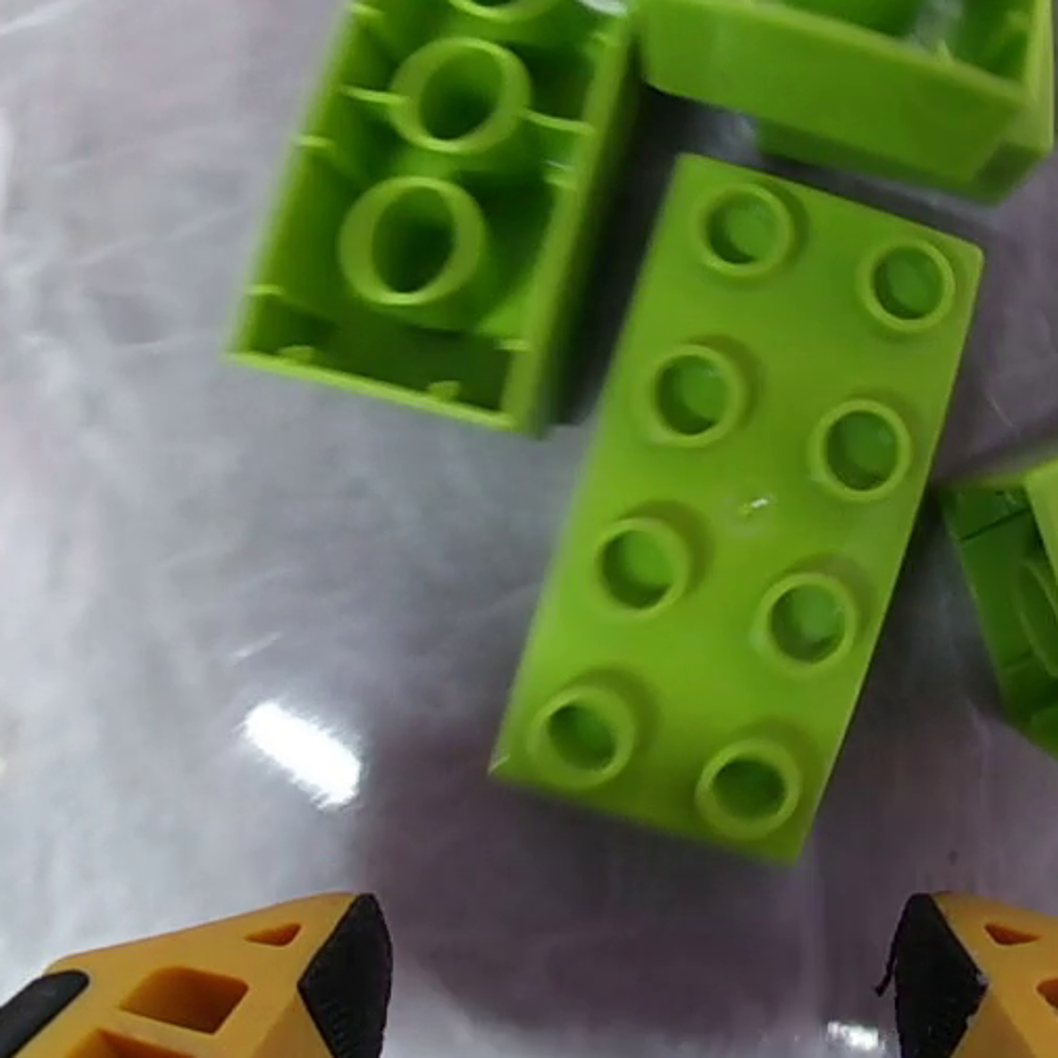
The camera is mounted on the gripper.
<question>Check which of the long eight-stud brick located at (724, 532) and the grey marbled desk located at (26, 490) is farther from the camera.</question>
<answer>grey marbled desk</answer>
